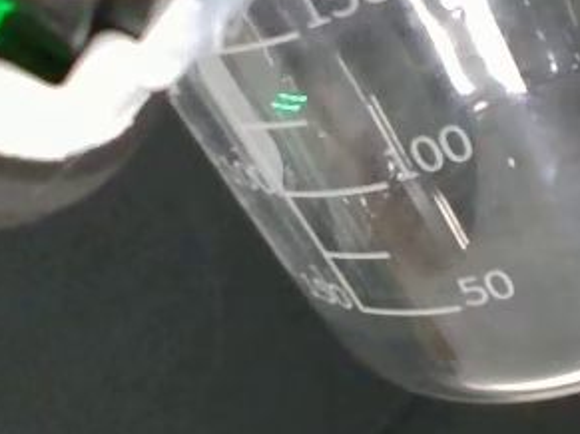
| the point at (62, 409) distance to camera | 29 centimetres |
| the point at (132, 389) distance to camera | 30 centimetres |
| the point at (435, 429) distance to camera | 36 centimetres |
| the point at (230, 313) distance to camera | 31 centimetres |
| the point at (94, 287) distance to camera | 29 centimetres |
